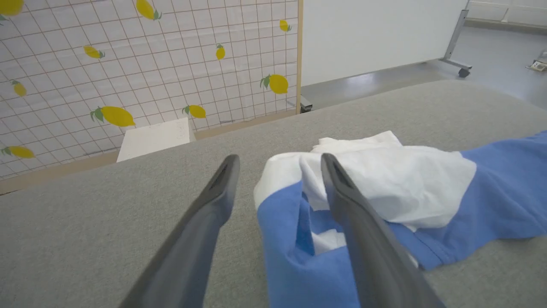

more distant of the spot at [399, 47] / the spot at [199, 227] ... The spot at [399, 47]
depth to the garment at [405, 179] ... 17.2 cm
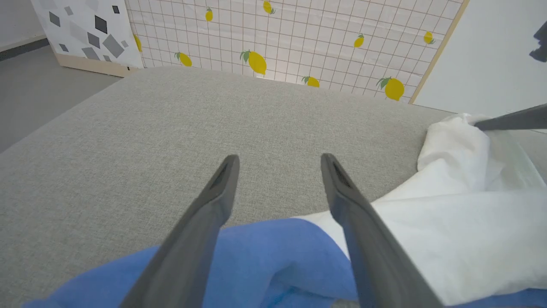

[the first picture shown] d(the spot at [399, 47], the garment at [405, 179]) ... 128.8 cm
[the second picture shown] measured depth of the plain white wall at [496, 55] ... 83.4 cm
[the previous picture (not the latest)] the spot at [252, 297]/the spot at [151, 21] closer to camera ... The spot at [252, 297]
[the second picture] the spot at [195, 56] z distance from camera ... 93.2 cm
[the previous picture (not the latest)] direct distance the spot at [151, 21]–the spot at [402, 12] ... 114.4 cm
